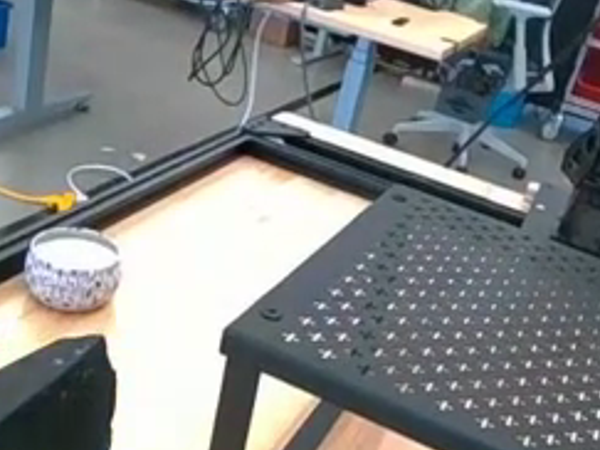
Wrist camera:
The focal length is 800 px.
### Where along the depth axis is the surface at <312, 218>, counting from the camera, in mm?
754 mm

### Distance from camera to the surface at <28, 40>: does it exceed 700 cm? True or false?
false

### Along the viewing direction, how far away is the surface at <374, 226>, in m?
0.427 m

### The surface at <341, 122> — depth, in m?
2.528 m

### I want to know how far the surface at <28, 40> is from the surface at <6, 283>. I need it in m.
2.611 m

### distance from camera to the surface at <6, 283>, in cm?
55.0 cm

